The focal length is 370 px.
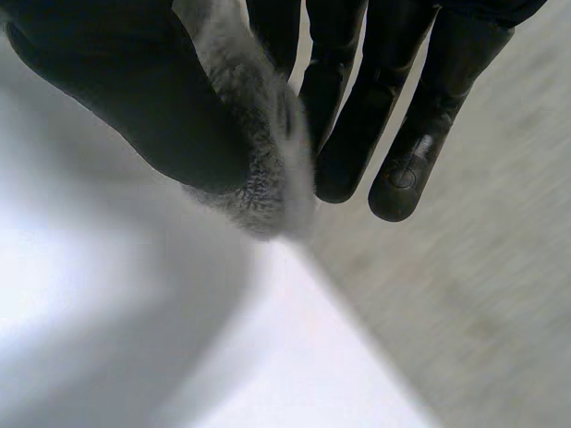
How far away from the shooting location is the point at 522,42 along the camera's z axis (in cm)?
51.4

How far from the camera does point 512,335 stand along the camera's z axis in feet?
1.71

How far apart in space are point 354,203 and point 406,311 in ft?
0.63

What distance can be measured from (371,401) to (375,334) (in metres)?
0.12

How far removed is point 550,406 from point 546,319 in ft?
0.39

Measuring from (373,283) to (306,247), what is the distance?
5.11 inches

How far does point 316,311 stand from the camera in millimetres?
549

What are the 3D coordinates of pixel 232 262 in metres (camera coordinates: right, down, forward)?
(-0.074, 0.067, 0.510)

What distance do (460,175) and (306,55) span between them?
1.103 feet

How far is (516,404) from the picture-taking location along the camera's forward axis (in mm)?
519

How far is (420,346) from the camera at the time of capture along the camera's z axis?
0.57 metres

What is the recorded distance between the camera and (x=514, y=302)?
1.703 ft

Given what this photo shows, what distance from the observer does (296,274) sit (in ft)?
1.90

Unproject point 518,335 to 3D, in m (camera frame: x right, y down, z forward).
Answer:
(0.331, 0.172, 0.517)

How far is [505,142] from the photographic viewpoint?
20.62 inches

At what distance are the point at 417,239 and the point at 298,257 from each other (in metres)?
0.19

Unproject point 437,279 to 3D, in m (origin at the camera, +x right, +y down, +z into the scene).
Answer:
(0.234, 0.101, 0.562)

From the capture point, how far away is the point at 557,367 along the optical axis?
498 millimetres
